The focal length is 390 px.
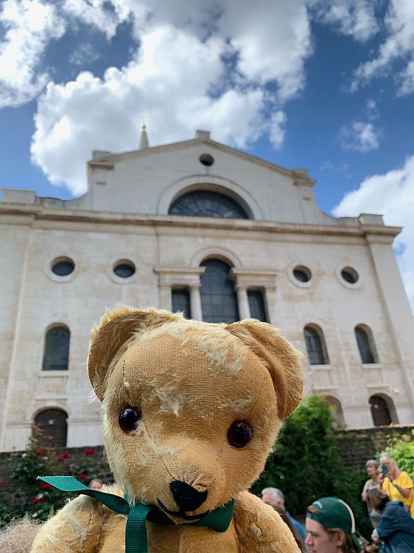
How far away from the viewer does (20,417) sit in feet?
39.8

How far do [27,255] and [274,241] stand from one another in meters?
9.94

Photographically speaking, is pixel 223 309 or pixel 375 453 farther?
pixel 223 309

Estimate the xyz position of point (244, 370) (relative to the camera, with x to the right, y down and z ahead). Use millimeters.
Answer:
(178, 443, 1850)

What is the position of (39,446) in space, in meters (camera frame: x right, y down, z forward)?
(-4.30, 4.37, 10.02)

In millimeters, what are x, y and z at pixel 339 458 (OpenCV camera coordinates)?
(3403, 4682, 10047)

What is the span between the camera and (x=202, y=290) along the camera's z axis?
51.4 ft

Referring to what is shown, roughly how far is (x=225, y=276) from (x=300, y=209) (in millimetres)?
5370

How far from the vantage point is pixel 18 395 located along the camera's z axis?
12461mm

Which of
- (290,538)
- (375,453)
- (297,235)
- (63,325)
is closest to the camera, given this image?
(290,538)

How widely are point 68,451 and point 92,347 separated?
27.3 ft

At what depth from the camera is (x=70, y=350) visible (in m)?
13.5

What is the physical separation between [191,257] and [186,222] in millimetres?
1506

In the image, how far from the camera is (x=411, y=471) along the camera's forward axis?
912cm

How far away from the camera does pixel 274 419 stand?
6.49ft

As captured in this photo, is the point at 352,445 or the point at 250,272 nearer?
the point at 352,445

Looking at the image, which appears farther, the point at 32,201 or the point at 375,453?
the point at 32,201

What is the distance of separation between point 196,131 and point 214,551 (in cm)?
1966

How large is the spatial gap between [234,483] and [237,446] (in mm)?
155

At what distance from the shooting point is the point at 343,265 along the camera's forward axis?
1730 cm

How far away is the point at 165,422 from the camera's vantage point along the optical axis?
68.9 inches

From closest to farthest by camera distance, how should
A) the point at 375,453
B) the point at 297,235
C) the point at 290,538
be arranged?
the point at 290,538, the point at 375,453, the point at 297,235

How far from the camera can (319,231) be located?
17.5m
